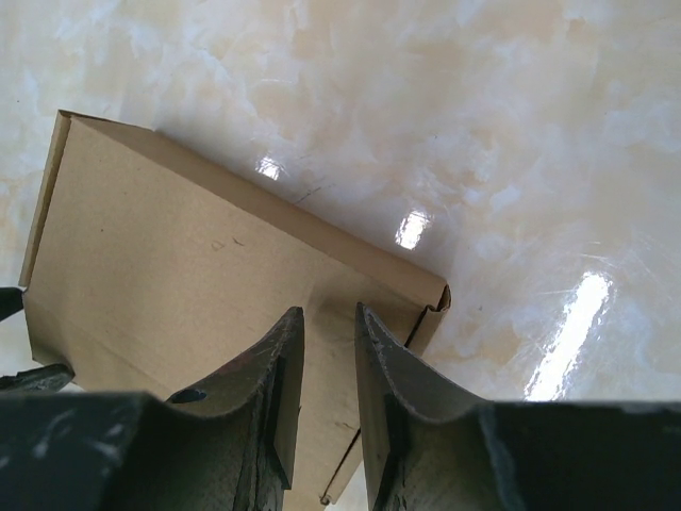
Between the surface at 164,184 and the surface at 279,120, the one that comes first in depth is the surface at 164,184.
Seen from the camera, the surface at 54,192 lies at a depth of 18.7 cm.
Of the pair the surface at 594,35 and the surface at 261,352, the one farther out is the surface at 594,35.
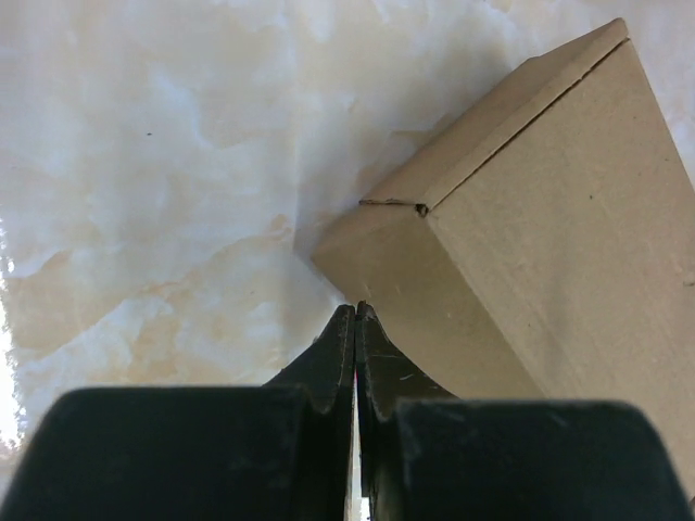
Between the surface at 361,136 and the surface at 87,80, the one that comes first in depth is the surface at 87,80.
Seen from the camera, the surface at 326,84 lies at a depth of 15.5 cm.
